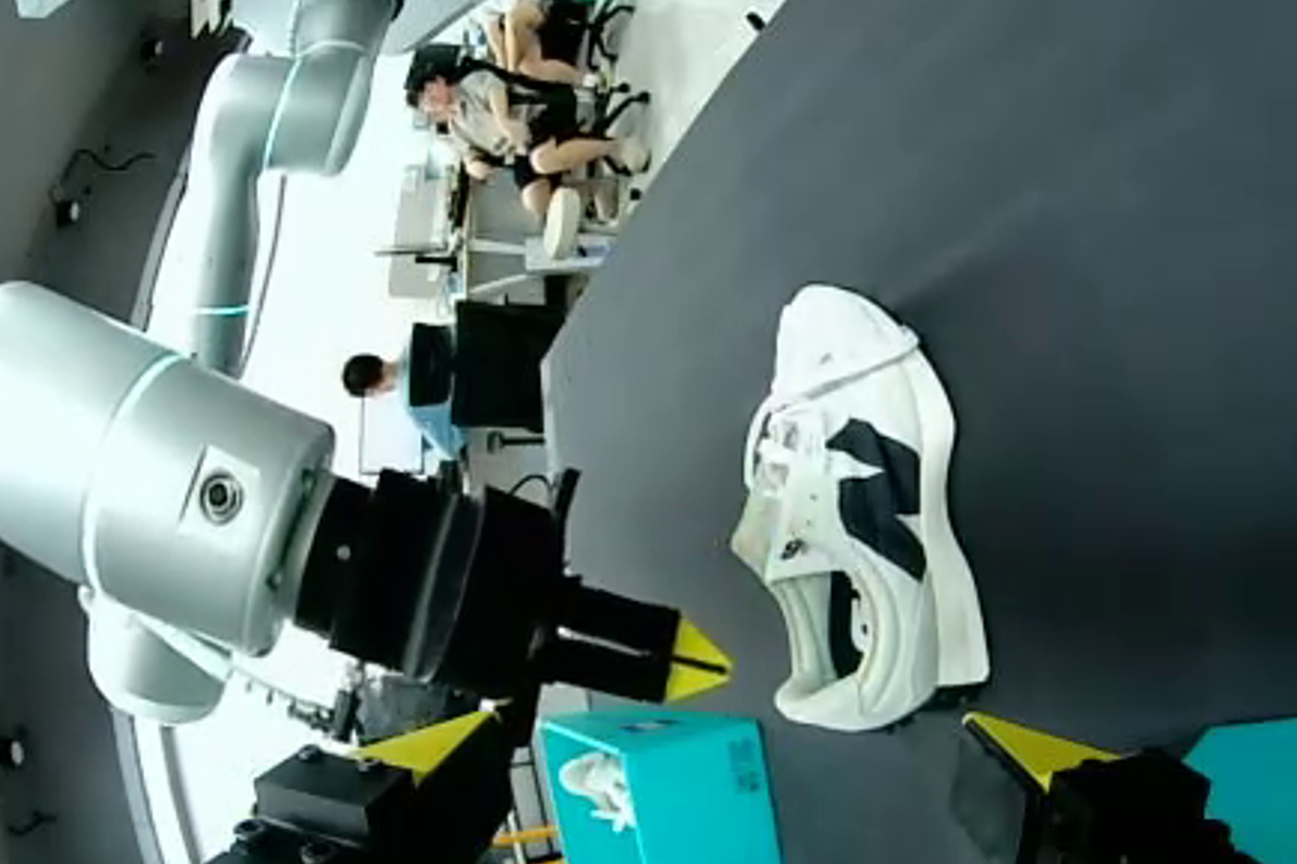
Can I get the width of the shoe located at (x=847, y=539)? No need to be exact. 12cm
